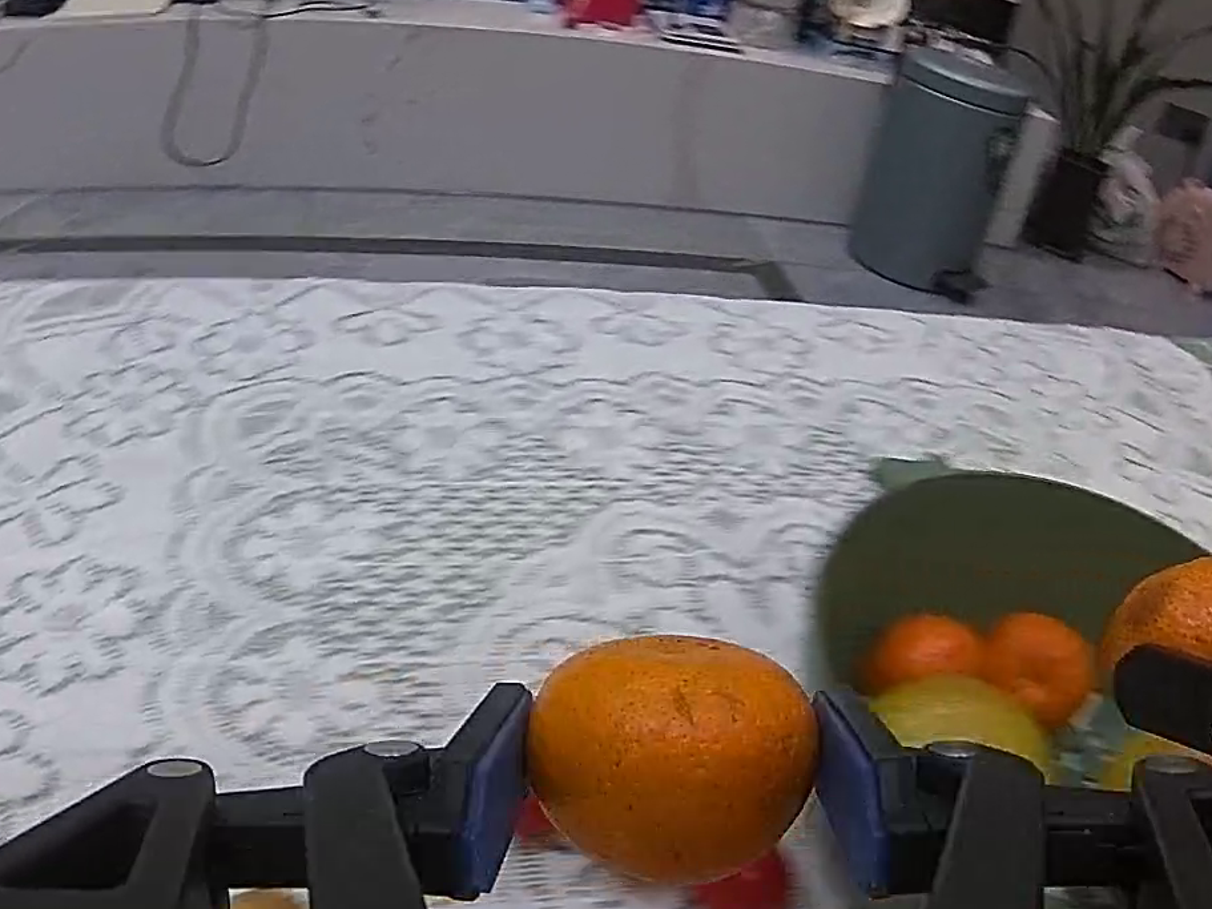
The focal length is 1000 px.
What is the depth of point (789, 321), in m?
0.604
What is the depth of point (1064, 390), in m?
0.608
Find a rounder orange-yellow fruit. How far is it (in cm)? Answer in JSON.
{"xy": [673, 751], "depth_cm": 12.6}
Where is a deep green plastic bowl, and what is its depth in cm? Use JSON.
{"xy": [977, 547], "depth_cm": 35.3}
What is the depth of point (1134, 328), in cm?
185.6
